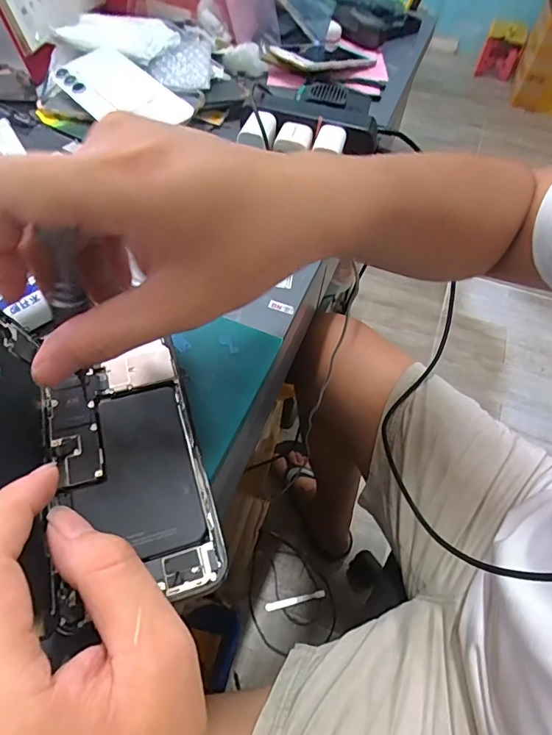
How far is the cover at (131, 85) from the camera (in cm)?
44.8
